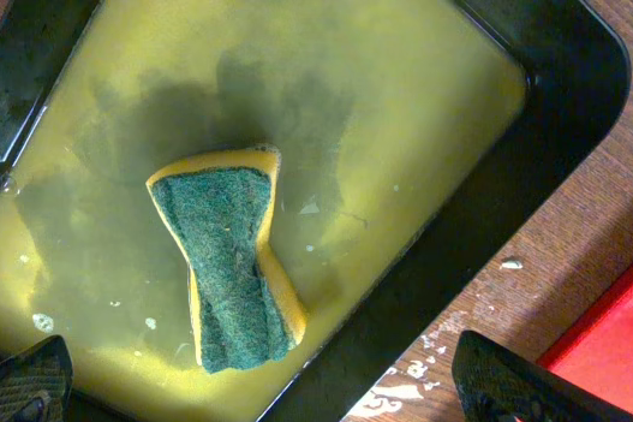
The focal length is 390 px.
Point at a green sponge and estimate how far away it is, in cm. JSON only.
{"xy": [212, 191], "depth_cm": 14.7}
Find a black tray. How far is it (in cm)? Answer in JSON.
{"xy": [569, 52], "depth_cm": 14.3}
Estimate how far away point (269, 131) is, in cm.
17.1
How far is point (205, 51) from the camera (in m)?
0.160
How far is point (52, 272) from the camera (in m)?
0.184
